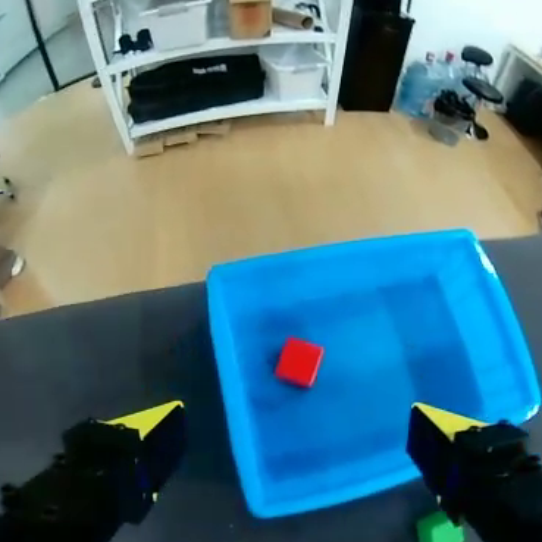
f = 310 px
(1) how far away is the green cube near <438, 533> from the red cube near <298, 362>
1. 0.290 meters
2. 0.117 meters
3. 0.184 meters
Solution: 3. 0.184 meters
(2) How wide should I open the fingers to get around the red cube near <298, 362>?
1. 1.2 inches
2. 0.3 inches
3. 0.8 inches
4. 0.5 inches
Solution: 1. 1.2 inches
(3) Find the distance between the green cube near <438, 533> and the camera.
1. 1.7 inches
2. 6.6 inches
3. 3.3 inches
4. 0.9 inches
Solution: 2. 6.6 inches
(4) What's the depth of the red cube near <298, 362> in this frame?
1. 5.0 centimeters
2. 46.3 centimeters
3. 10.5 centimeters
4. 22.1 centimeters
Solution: 4. 22.1 centimeters
